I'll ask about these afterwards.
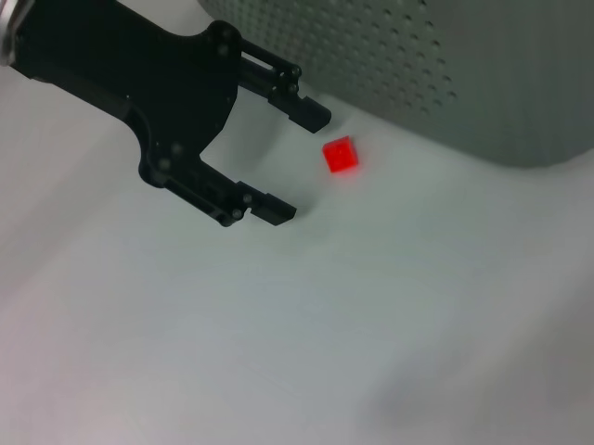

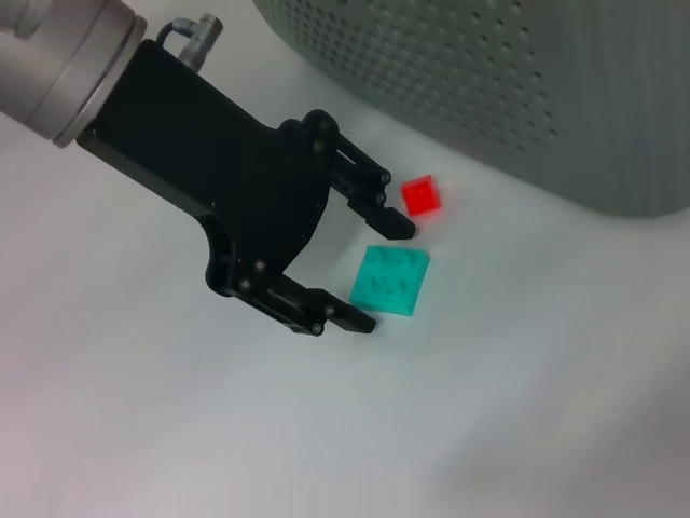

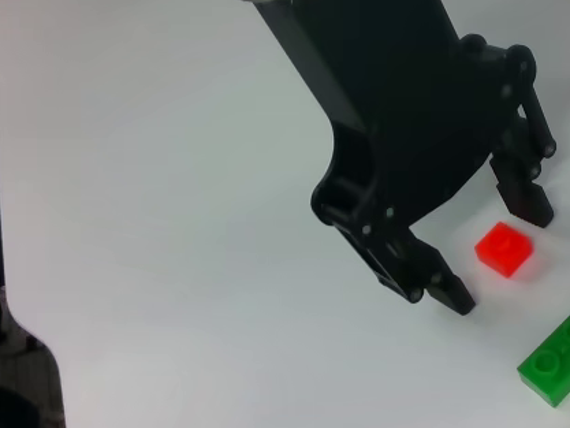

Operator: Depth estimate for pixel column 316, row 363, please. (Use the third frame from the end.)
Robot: 278 mm or so.
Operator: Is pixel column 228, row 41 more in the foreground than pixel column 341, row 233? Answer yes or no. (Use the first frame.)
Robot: yes
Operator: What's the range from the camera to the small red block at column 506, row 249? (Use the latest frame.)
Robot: About 314 mm.
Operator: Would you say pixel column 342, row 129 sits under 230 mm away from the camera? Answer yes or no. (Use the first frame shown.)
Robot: no
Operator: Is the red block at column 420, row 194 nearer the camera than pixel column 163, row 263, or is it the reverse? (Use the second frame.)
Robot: The red block at column 420, row 194.
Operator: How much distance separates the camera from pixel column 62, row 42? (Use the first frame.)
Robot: Pixel column 62, row 42 sits about 201 mm away.
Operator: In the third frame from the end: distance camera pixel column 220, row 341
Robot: Around 309 mm.
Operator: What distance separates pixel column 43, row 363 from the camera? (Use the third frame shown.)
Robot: I'd say 1353 mm.
